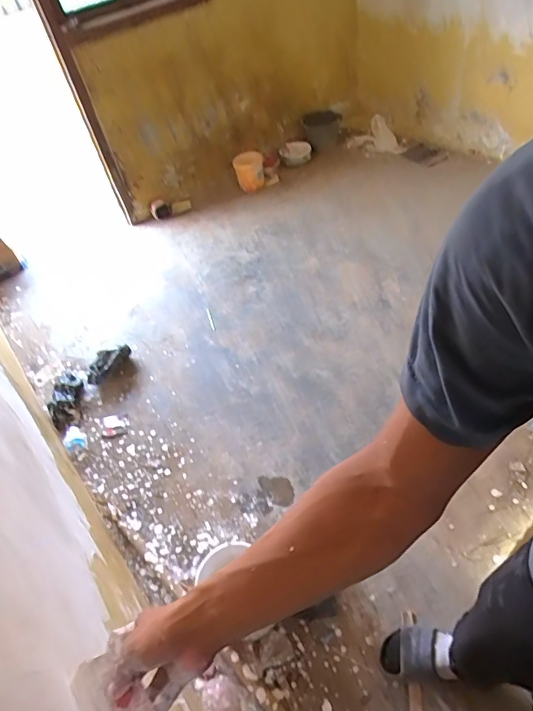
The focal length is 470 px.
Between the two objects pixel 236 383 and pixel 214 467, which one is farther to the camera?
pixel 236 383

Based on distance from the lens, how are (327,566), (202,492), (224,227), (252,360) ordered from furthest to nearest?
(224,227) > (252,360) > (202,492) > (327,566)

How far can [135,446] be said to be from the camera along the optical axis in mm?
1581

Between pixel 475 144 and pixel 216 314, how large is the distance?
167.9 centimetres

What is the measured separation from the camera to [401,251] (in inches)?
82.42

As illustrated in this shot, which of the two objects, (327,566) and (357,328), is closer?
(327,566)

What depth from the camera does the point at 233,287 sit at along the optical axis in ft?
6.69

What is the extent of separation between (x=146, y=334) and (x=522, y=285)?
5.757 ft

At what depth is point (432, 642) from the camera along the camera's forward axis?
1077mm

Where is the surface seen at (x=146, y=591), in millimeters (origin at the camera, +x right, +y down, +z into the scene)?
(-326, 639, 1269)

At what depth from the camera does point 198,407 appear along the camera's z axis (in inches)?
65.35

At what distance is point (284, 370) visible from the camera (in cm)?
173.8

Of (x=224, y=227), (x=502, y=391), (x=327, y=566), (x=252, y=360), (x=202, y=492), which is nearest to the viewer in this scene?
(x=502, y=391)

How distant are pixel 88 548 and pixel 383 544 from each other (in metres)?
0.81

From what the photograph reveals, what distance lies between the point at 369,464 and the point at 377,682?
0.94 m

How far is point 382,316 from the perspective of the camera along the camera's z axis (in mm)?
1840

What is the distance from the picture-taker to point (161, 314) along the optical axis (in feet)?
6.44

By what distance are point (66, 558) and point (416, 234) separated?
1.95 meters

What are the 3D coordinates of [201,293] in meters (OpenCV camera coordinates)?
(-0.292, -0.277, 2.105)

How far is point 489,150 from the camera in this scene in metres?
2.40

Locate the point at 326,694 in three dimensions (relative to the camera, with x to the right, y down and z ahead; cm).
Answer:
(13.8, 77.6, 107.4)

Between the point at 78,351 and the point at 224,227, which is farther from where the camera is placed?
the point at 224,227

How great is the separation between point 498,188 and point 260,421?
1.38 metres
